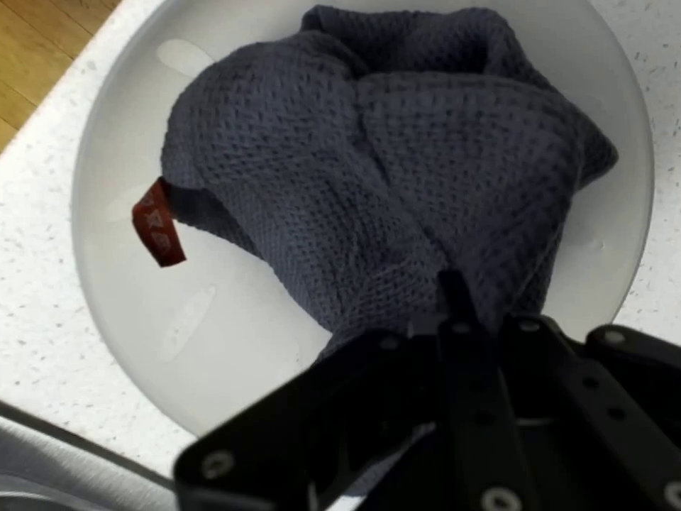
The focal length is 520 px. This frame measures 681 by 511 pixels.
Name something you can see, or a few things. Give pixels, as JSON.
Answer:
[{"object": "clear bowl", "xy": [225, 320]}, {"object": "gray towel", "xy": [374, 177]}]

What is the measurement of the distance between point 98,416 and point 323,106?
8.83 inches

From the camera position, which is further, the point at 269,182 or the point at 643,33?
the point at 643,33

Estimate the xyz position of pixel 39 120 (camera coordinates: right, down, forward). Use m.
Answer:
(-0.129, -0.058, 0.231)

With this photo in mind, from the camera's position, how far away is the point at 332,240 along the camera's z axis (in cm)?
20.2

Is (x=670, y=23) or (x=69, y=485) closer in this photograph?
(x=670, y=23)

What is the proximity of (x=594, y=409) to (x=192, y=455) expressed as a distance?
69 mm

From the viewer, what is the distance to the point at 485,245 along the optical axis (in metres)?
0.144

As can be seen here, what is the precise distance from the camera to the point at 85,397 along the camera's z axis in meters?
0.284

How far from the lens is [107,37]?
22.2 centimetres

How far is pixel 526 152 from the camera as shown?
139 mm

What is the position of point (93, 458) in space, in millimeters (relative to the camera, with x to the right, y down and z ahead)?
(-136, 112, 298)

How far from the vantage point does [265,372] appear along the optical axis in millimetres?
261

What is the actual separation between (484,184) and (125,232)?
12.5 centimetres

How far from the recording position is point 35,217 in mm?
246

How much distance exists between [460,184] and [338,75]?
49 millimetres

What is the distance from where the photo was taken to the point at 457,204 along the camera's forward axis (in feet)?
0.509

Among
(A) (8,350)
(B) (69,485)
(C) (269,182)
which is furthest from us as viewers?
(B) (69,485)
